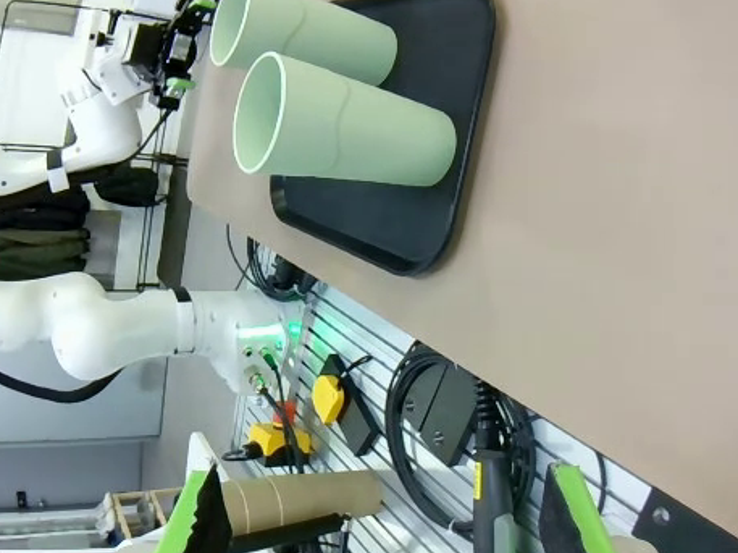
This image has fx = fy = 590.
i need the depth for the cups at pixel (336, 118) 38.9 centimetres.
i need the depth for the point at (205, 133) 99.5 centimetres.
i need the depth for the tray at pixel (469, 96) 45.3 centimetres.
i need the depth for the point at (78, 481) 431.4 centimetres.
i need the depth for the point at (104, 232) 399.7 centimetres.
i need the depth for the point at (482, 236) 43.8 centimetres.
